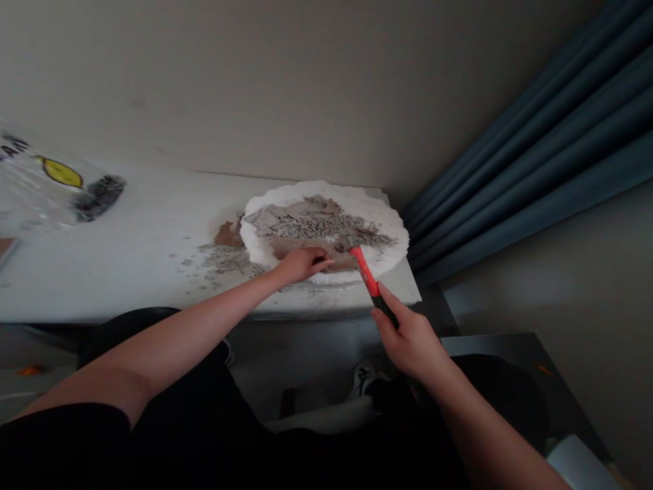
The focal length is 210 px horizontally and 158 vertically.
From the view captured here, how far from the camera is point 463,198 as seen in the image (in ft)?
2.020

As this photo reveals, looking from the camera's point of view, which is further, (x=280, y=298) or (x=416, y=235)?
(x=416, y=235)

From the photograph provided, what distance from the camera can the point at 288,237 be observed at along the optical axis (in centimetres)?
51.2

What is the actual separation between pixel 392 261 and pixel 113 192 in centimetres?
80.2

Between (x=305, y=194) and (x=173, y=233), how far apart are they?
378 mm

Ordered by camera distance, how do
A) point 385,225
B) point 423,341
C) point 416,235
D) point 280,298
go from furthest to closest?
point 416,235, point 385,225, point 280,298, point 423,341

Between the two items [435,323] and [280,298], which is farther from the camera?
[435,323]

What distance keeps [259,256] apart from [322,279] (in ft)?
0.493

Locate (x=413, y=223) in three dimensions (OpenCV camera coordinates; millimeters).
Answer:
(374, -124, 902)

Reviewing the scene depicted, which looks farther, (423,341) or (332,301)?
(332,301)

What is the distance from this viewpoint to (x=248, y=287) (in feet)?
1.178

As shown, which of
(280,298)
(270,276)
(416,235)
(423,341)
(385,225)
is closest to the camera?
(423,341)

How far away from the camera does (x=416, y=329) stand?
9.67 inches

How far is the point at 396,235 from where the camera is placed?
22.60 inches

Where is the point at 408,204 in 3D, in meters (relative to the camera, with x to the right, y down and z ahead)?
(0.354, -0.231, 0.911)

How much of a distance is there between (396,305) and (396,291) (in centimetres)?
32.1

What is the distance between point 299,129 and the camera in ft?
2.800

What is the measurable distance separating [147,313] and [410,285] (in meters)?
0.569

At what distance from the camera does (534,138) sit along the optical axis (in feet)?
1.431

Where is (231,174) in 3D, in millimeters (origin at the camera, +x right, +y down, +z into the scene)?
(-332, -327, 793)

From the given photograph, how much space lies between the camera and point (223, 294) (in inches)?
13.42

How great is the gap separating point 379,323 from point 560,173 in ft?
1.695

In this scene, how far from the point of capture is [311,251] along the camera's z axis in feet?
1.361
